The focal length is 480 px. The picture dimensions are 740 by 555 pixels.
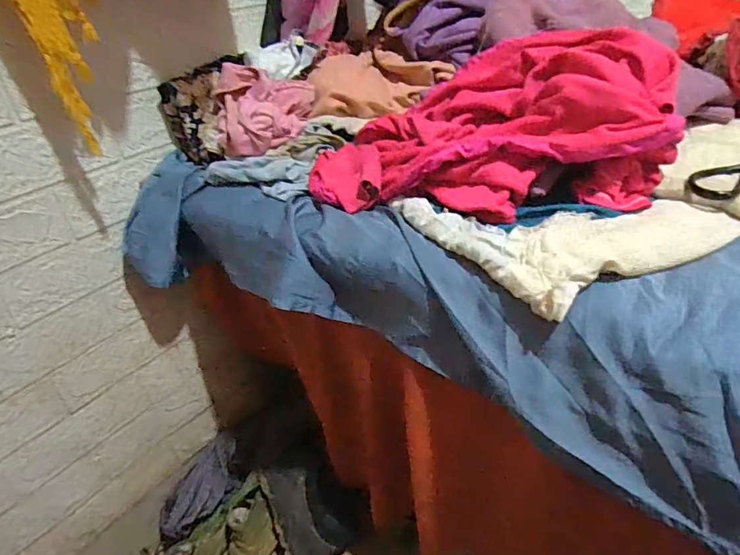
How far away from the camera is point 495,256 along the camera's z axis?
428 millimetres

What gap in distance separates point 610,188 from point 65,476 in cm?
81.6

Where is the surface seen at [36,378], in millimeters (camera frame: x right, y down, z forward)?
(-438, 132, 639)

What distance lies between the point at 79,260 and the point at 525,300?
56.7cm

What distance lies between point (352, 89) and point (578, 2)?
31.8 centimetres

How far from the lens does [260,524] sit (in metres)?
0.848

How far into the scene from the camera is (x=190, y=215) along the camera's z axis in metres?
0.627

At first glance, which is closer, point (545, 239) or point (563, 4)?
point (545, 239)

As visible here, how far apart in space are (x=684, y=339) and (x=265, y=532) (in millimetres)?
746

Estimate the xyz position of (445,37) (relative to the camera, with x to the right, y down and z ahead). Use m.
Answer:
(0.113, -0.361, 0.714)

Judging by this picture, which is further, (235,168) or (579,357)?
(235,168)

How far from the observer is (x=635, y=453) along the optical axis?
0.391 metres

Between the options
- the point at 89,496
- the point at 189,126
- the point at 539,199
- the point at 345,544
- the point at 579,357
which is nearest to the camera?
the point at 579,357

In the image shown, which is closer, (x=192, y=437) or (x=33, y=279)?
(x=33, y=279)

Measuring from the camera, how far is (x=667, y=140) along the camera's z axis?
1.410 ft

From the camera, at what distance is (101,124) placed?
0.613 meters

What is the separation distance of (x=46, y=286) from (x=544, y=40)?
0.671 meters

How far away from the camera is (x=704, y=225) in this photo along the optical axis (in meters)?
0.443

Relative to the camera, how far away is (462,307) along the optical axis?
1.460 ft

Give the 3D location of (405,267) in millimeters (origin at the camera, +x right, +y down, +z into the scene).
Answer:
(34, -10, 470)

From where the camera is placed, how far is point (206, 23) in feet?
2.260

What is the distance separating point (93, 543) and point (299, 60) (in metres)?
0.830

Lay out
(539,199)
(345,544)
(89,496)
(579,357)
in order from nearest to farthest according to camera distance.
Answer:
(579,357) → (539,199) → (89,496) → (345,544)
